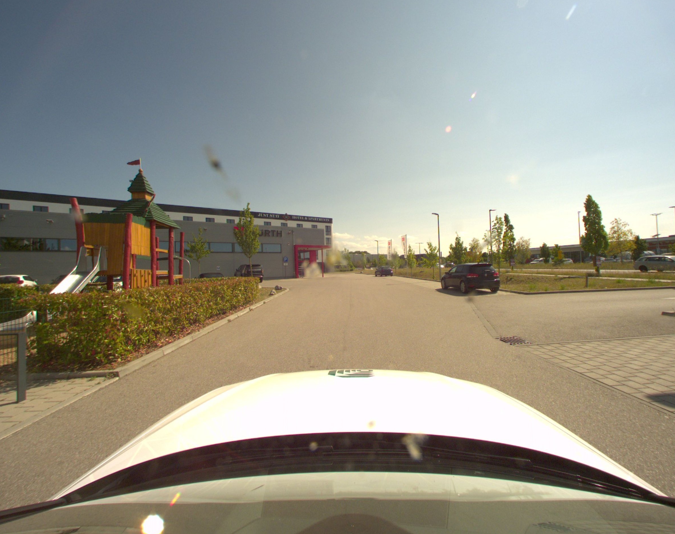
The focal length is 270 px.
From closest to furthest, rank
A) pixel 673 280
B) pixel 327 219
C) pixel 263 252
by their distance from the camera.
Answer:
pixel 673 280
pixel 263 252
pixel 327 219

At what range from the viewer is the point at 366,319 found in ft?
25.1

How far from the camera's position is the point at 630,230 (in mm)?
38284

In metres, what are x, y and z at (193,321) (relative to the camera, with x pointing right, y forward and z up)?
(-3.53, 6.90, -1.32)

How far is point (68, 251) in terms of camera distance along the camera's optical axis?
83.6ft

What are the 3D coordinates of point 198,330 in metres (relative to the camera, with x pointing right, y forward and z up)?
(-3.20, 6.47, -1.45)

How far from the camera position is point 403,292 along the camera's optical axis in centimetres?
1456

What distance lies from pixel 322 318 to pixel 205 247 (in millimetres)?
23835

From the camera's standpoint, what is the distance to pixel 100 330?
178 inches

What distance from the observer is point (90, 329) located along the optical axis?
14.2 feet

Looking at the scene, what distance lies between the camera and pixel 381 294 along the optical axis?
554 inches

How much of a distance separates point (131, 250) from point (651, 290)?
19.5m

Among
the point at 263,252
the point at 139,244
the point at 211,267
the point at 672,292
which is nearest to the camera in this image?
the point at 139,244

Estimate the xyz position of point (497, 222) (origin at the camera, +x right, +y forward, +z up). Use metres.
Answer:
(13.05, 22.00, 3.55)

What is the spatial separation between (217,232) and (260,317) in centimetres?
2624

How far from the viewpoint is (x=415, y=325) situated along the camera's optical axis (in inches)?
269

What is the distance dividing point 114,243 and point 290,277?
27714 millimetres

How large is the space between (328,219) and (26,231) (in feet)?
183

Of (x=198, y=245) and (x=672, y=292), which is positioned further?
(x=198, y=245)

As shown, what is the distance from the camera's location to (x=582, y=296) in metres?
10.3

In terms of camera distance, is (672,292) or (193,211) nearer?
(672,292)

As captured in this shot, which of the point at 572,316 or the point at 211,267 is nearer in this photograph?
the point at 572,316

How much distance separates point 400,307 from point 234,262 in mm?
27140
